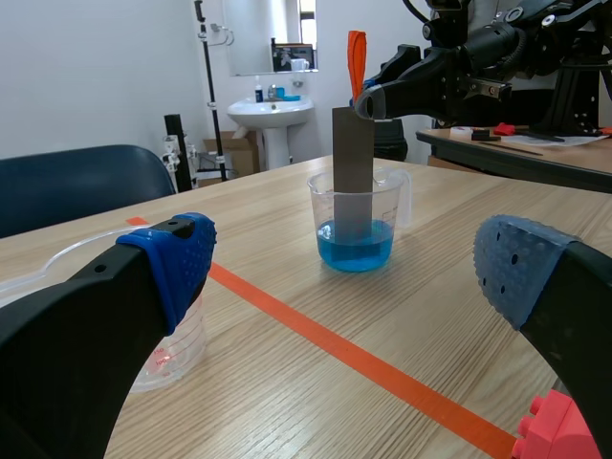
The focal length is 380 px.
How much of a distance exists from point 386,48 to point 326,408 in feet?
7.896

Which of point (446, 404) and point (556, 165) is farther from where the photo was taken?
point (556, 165)

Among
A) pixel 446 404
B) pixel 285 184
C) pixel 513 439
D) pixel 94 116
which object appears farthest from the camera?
pixel 94 116

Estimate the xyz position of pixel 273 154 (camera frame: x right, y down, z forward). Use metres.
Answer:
(-0.255, -0.576, 2.650)

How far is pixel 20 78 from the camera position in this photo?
1617mm

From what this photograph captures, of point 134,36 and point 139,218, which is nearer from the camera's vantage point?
point 139,218

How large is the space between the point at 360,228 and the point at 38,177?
0.614 metres

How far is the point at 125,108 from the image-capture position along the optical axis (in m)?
2.051

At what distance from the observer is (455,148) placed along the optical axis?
3.176ft

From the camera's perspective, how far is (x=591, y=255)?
3.00 inches

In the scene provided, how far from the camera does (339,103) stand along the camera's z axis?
2.530 metres

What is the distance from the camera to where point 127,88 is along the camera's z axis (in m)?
2.041

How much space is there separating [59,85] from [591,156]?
2078 mm

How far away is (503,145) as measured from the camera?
87.3cm

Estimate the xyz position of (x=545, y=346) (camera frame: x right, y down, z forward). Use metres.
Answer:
(0.056, 0.026, 0.089)

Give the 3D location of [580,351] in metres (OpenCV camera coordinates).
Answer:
(0.057, 0.024, 0.078)

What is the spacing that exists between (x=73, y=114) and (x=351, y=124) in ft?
6.463

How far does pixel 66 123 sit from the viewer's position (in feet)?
5.887

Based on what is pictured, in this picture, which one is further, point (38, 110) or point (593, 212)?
point (38, 110)

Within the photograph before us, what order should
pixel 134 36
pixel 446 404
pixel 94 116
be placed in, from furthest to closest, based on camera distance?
pixel 134 36 > pixel 94 116 > pixel 446 404

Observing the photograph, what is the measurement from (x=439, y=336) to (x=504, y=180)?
48.4 cm

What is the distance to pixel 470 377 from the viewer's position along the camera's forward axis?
0.243 meters

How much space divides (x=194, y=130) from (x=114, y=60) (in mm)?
649
